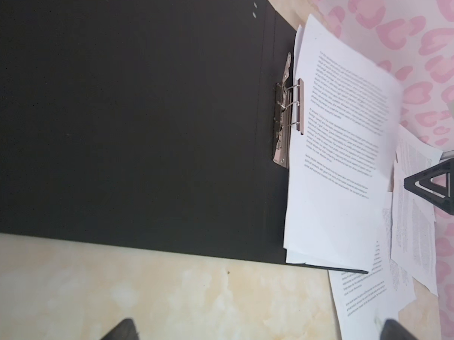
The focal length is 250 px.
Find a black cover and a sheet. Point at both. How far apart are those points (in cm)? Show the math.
Black cover: at (91, 80), depth ≈ 17.0 cm
Sheet: at (344, 153), depth ≈ 38.0 cm
Gap across the image ≈ 24.5 cm
Depth gap = 38.0 − 17.0 = 21.0 cm
Distance = √(gap across the image² + depth gap²) = √(24.5² + 21.0²) = 32.3 cm
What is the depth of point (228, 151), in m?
0.243
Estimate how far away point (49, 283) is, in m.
0.140
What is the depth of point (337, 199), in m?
0.368
